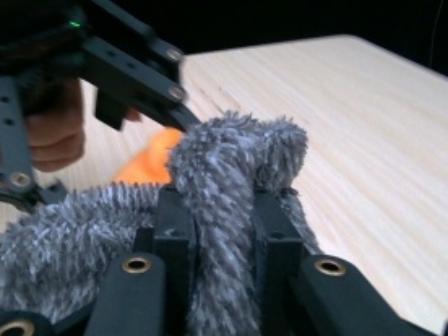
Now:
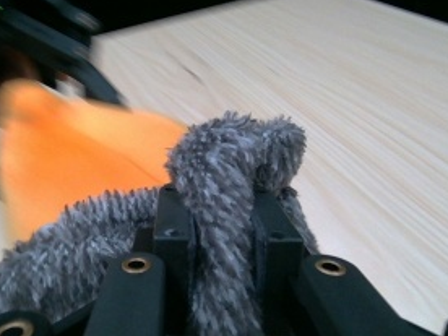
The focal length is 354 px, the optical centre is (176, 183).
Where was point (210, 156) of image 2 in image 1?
moved
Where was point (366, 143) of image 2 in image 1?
[405, 214]
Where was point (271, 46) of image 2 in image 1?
[304, 94]
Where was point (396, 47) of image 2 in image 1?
[430, 110]
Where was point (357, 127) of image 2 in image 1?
[396, 194]
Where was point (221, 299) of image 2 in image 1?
moved
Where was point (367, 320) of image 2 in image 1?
on the gripper
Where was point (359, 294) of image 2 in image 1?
on the gripper
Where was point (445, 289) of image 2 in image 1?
out of view
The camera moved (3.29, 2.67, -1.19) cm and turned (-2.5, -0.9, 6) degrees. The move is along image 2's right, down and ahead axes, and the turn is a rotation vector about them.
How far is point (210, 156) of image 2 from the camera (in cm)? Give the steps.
Same point in image 1: it moved, so can't triangulate
Depth by eye ~ 8.8 cm
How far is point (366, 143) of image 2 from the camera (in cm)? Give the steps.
Same point in image 1: (405, 214)
Lens distortion: small
Without the rotation = (405, 214) rotated by (2.5, 0.9, -6) degrees = (414, 174)
Parallax in x = 414 - 366 = 48 px
Pixels from centre = 414 - 176 = 238 px
Depth = (focal length * move right - pixels from centre * move ahead) / parallax = (354 * 3.29 - 238 * (-1.19)) / 48 = (1164.66 - (-283.22)) / 48 = 1447.88 / 48 = 30.2 cm
